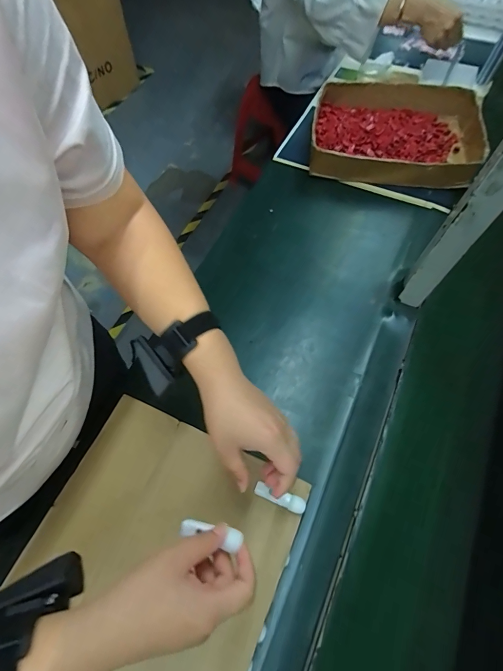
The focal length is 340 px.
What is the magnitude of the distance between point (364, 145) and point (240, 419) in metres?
0.695

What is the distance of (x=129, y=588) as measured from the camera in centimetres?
25.4

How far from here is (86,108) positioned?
0.230m

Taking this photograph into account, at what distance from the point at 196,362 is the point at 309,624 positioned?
0.381 meters

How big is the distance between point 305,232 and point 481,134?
1.350 feet

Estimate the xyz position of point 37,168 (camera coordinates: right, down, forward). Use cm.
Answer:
(-12.2, -9.5, 19.5)

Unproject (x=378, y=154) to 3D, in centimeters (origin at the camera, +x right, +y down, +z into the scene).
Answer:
(27.4, -38.9, 73.4)

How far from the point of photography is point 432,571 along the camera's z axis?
49.2 centimetres

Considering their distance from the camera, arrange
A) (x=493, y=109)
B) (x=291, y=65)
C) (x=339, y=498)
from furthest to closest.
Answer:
1. (x=291, y=65)
2. (x=493, y=109)
3. (x=339, y=498)

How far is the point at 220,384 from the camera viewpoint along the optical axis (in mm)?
340

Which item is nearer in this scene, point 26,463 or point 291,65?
point 26,463

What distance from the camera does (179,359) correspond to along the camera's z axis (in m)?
0.361

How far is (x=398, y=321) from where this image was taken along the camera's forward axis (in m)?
0.585

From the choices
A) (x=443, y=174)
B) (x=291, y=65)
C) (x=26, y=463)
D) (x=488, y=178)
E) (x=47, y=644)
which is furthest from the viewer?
(x=291, y=65)

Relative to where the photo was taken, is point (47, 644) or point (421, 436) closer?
point (47, 644)

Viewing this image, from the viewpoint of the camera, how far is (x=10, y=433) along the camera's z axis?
27.2 cm

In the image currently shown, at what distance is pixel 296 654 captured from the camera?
1.400 ft

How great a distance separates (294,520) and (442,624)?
263 mm

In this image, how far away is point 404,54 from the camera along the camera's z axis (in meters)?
0.942

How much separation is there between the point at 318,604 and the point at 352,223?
25.62 inches

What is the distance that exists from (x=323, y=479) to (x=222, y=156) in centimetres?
181.7

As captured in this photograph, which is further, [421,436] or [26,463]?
[421,436]

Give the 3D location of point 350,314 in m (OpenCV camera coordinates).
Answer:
(0.180, -0.038, 0.619)
